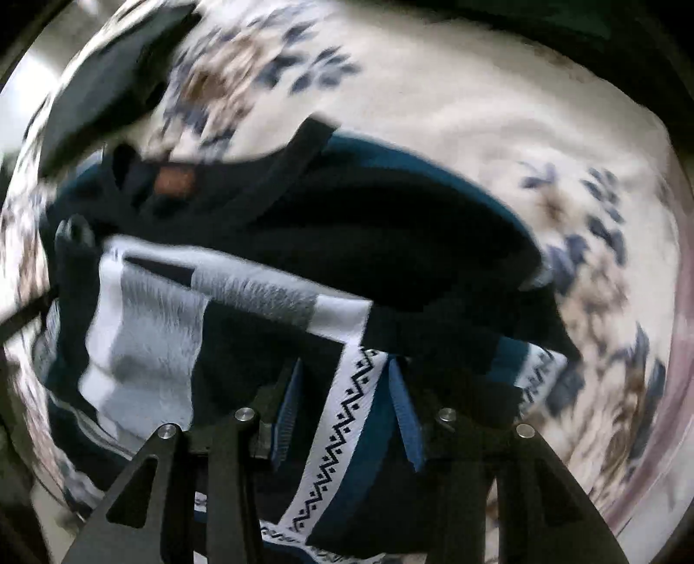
Prompt: Give me the range from the camera to the point at (269, 326). Measure in cm.
Response: 12.7

Prompt: Give me the range from the camera to the point at (479, 280). Measure in cm.
Response: 13.0

Prompt: Give me the range from the camera to the point at (563, 210). Measure in cm.
Response: 15.1

Prompt: Give me the range from the camera to the point at (217, 438). Measure in cm.
Response: 6.6

Prompt: Give me the range from the camera to the point at (361, 522). Measure in cm.
Response: 11.5

Prompt: Give me the range from the camera to the point at (505, 437). Measure in cm.
Response: 6.8

Prompt: What's the z-distance of the point at (216, 449) from the camera in cm?
Response: 6.1

